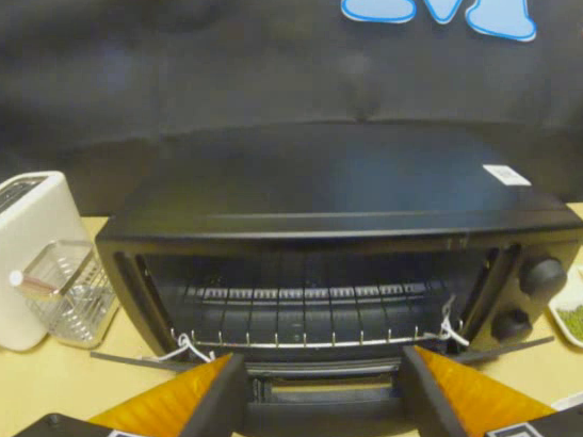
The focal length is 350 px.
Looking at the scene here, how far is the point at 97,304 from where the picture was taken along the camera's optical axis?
343mm

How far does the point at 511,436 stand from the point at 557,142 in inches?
27.17

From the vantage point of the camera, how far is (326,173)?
0.26 metres

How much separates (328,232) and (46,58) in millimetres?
582

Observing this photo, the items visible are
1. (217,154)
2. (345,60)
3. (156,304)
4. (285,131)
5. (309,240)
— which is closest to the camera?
(309,240)

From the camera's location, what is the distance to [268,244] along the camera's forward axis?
0.19 m

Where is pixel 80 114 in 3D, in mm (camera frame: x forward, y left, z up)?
(467, 357, 192)

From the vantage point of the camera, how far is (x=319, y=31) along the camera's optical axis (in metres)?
0.42

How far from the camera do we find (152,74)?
0.45 meters

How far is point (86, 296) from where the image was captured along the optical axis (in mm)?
325

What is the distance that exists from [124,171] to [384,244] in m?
0.50

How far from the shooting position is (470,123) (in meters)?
0.50

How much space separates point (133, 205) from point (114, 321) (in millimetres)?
234

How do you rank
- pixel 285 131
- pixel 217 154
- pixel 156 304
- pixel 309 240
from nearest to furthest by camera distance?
1. pixel 309 240
2. pixel 156 304
3. pixel 217 154
4. pixel 285 131

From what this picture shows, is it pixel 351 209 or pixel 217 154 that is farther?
pixel 217 154

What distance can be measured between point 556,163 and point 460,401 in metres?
0.68

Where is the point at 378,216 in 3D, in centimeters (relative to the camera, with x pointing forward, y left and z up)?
(20.2, -5.3, 0.1)

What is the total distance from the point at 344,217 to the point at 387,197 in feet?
0.14

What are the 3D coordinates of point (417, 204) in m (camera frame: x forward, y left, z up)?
(0.214, -0.083, 0.010)

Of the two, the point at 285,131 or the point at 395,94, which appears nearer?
the point at 285,131

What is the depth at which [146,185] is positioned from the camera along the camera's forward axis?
0.854 feet

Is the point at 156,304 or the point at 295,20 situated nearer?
the point at 156,304

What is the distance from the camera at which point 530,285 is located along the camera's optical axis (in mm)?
201
